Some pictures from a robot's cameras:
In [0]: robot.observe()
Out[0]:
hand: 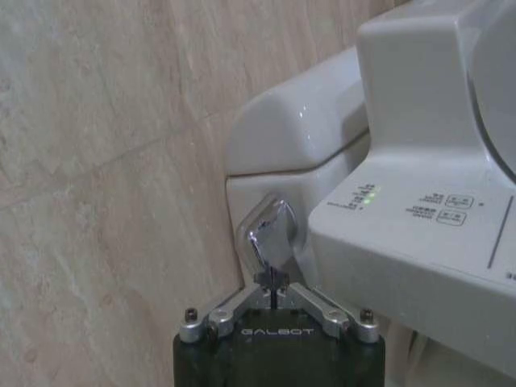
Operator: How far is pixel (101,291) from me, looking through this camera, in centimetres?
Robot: 31.1cm.
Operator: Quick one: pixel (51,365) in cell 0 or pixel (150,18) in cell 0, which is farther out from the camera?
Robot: Pixel (150,18) in cell 0.
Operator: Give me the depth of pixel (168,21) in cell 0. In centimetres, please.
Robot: 37.0cm.
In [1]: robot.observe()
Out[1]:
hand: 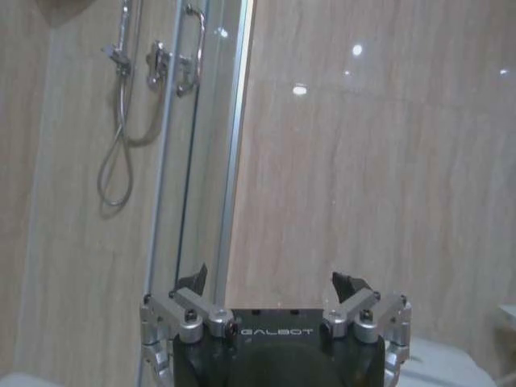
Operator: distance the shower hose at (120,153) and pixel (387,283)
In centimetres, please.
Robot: 104.5cm.
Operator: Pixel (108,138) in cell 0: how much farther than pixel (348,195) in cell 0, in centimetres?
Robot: 11.2cm.
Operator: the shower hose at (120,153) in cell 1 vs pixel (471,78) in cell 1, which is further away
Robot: The shower hose at (120,153) in cell 1.
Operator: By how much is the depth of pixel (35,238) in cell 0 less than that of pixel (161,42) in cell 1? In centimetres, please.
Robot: 73.5cm.
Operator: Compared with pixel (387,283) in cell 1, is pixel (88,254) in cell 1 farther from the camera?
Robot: Yes.
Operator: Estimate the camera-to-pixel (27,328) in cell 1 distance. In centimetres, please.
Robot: 104.1cm.
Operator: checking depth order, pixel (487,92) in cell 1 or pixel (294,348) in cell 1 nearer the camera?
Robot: Pixel (294,348) in cell 1.
